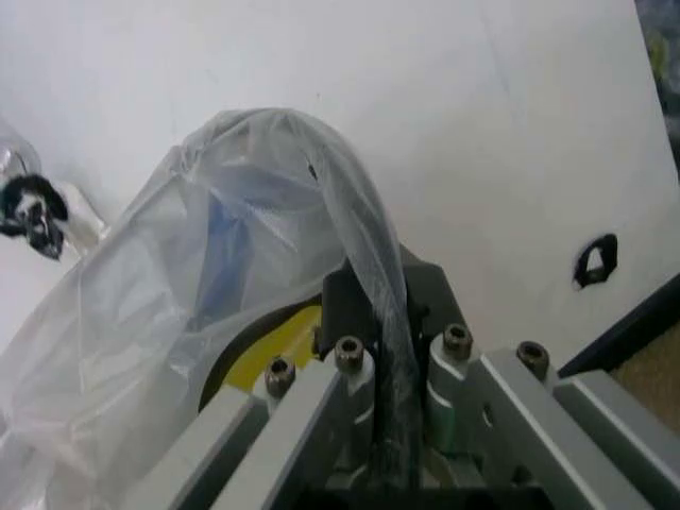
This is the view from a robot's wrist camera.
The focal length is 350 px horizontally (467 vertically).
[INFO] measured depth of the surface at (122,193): 33.9 centimeters
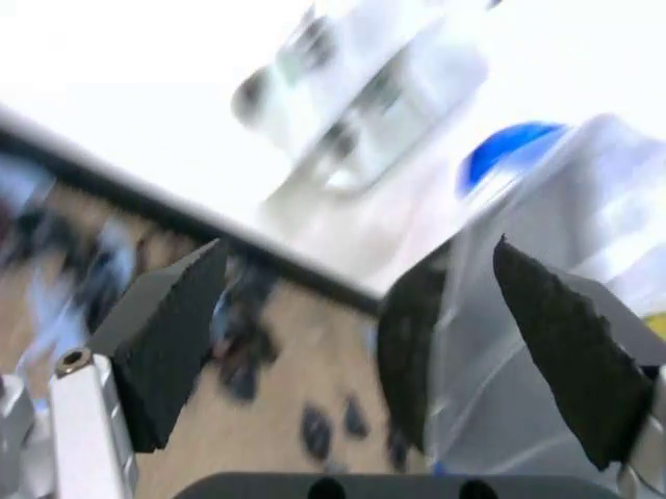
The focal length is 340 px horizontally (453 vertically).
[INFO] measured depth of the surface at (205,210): 46.3 centimeters
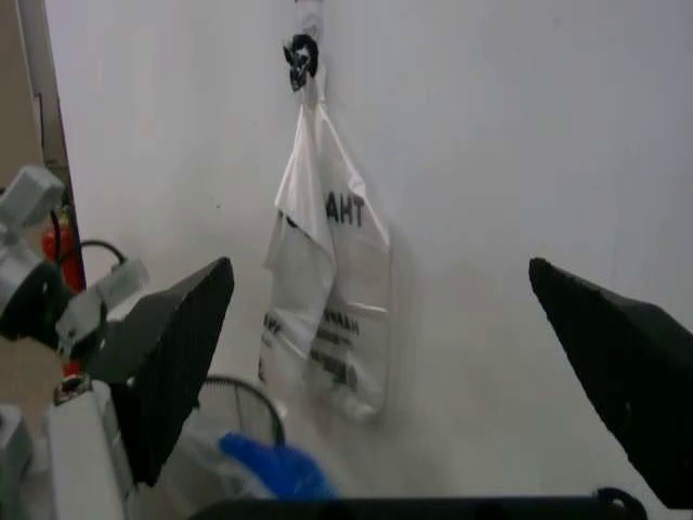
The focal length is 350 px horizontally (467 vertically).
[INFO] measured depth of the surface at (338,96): 52.5 centimeters
